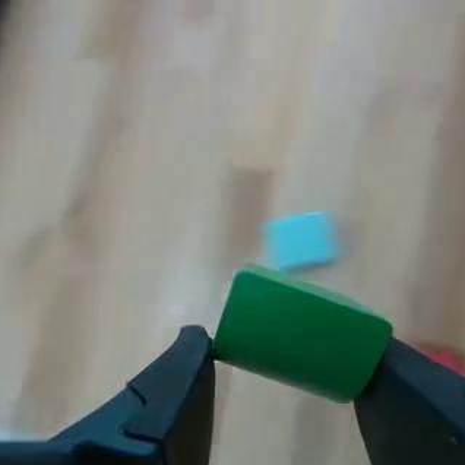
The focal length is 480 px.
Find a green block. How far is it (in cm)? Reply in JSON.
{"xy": [299, 332], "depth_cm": 8.6}
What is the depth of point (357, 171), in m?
0.295
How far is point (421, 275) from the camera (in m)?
0.281
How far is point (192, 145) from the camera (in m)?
0.311
